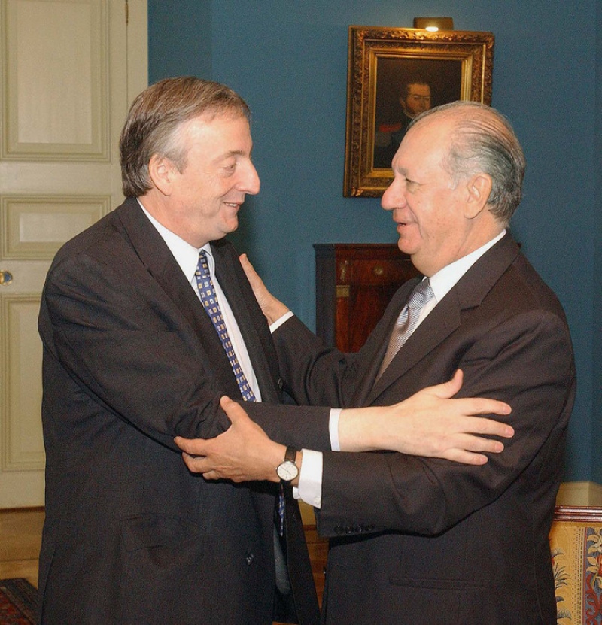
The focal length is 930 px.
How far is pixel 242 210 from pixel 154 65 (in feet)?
4.63

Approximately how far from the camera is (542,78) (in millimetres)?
5660

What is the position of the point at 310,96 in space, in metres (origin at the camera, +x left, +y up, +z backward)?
(-0.05, 1.23, -5.29)

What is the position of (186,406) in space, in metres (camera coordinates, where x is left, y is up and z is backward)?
(0.26, -0.21, -2.09)

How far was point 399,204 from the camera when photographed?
2.37 meters

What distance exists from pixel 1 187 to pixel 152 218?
12.8 feet

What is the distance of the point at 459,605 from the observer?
205 cm

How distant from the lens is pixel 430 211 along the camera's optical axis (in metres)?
2.31

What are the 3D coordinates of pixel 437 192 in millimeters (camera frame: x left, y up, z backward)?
(-335, 295, -2287)

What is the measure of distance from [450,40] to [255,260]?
1.67m

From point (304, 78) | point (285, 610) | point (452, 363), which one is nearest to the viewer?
point (452, 363)

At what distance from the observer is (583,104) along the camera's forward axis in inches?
226

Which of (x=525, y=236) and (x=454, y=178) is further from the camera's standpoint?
(x=525, y=236)

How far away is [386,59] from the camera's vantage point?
17.3 ft

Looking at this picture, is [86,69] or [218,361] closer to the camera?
[218,361]

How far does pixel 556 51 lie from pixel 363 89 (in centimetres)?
131

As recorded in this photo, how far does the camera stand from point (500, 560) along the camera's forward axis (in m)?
2.06

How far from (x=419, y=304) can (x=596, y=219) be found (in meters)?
3.73

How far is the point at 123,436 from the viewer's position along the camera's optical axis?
7.10ft

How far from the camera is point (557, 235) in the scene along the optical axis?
5766 mm

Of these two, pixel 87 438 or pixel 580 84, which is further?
pixel 580 84

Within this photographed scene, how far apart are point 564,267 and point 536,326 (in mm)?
3955

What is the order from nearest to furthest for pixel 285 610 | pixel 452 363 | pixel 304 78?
pixel 452 363
pixel 285 610
pixel 304 78
